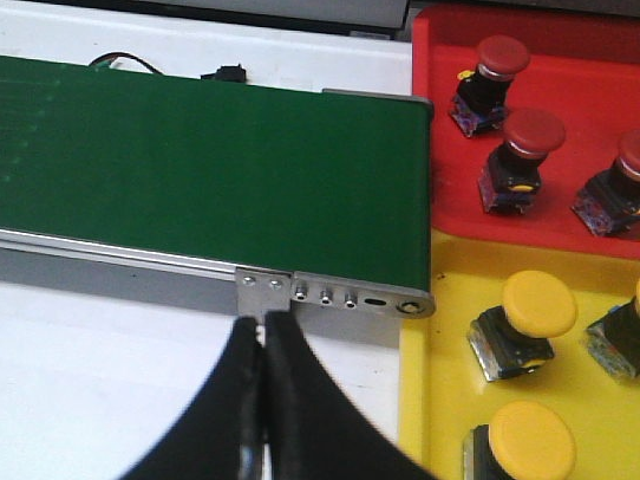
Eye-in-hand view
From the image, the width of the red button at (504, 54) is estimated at 4 cm.
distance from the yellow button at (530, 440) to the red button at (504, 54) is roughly 27 cm
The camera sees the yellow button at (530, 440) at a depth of 27 cm.
